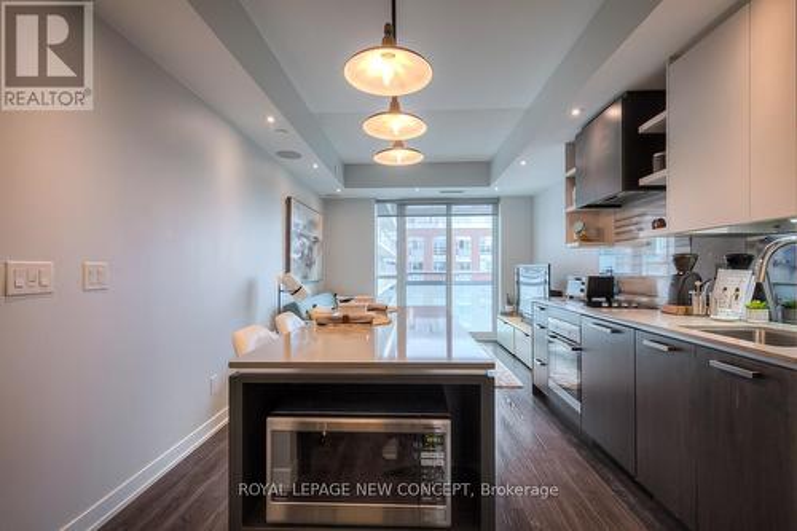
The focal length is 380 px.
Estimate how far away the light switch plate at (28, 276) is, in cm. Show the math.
Opposite edges: (5, 278), (53, 278)
Physical size ~ 18.6 cm
Apparent size = 53 - 5 = 48 px
Distance from the camera = focal length * physical size / apparent size = 380 * 18.6 / 48 = 147.3 cm
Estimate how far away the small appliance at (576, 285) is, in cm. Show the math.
Opposite edges: (575, 275), (575, 299)
Physical size ~ 23.4 cm
Apparent size = 299 - 275 = 24 px
Distance from the camera = focal length * physical size / apparent size = 380 * 23.4 / 24 = 370.5 cm
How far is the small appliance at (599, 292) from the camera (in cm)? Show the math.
Opposite edges: (599, 275), (599, 305)
Physical size ~ 24.1 cm
Apparent size = 305 - 275 = 30 px
Distance from the camera = focal length * physical size / apparent size = 380 * 24.1 / 30 = 305.3 cm
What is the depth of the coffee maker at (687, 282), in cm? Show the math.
Opposite edges: (689, 252), (683, 306)
Physical size ~ 33.3 cm
Apparent size = sqrt((689 - 683)**2 + (306 - 252)**2) = 54 px
Distance from the camera = focal length * physical size / apparent size = 380 * 33.3 / 54 = 234.3 cm
